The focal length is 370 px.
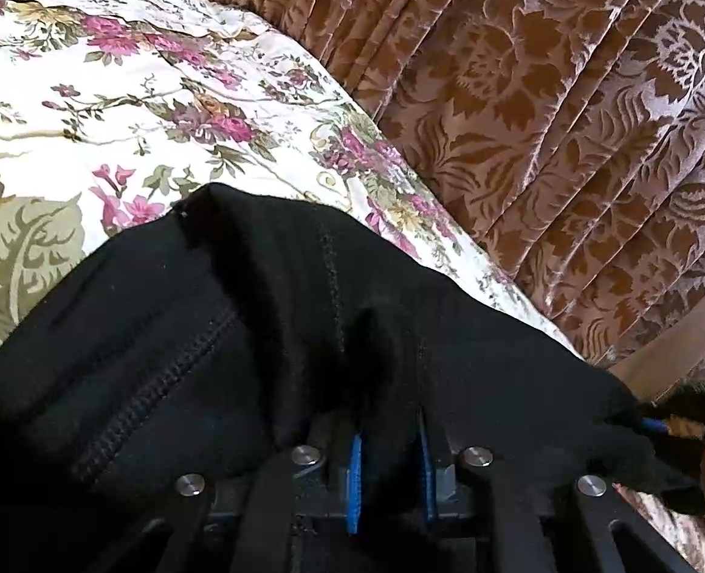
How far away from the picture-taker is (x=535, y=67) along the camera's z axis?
1.189 feet

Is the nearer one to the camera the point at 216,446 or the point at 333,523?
the point at 333,523

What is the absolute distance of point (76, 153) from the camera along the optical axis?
0.12m

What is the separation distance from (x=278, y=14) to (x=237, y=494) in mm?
570

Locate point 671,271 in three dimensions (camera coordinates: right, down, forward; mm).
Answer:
(464, -21, 401)

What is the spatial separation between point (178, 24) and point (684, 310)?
2.639 feet

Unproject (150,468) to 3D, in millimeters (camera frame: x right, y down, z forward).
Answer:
(-52, 45, 77)

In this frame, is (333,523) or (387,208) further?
(387,208)

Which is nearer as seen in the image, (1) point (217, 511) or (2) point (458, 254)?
(1) point (217, 511)

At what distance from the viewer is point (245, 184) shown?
0.21 metres

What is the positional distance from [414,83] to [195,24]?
0.30 m

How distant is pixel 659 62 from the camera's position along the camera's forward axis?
11.75 inches

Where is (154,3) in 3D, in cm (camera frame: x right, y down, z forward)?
(-23.2, -31.2, 28.6)

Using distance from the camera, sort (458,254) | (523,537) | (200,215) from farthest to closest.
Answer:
(458,254) > (200,215) > (523,537)

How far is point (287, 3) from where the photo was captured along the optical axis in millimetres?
413

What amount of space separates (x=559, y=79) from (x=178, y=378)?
480 mm

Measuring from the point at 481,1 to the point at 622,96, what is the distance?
22.3 cm

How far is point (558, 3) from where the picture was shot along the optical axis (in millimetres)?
311

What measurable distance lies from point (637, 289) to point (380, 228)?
44.0cm

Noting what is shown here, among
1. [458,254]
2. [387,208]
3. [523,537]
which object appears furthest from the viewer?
[458,254]

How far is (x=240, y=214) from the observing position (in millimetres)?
132

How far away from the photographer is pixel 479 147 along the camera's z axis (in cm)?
45.2

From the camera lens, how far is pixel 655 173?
15.09 inches
